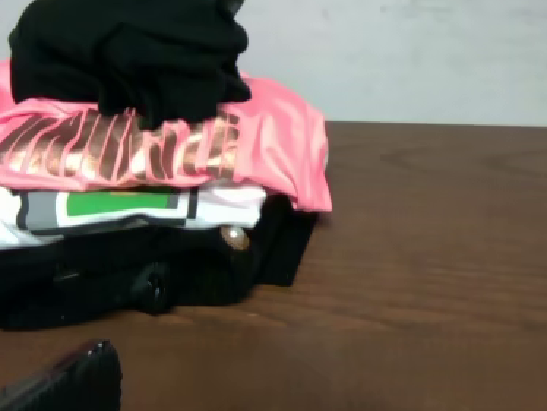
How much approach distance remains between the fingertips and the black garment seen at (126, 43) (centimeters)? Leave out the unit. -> 23.2
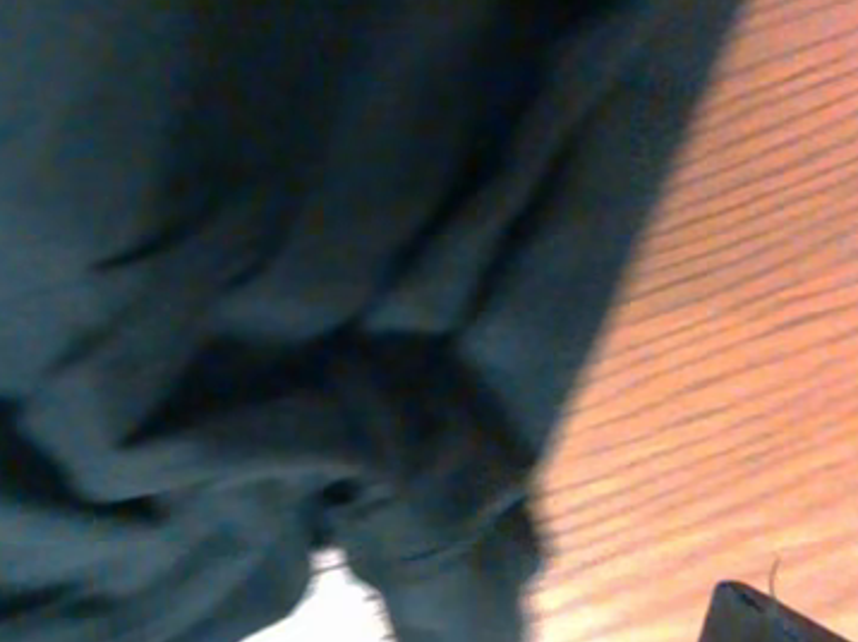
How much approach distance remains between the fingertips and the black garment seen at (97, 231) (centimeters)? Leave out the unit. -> 10.2
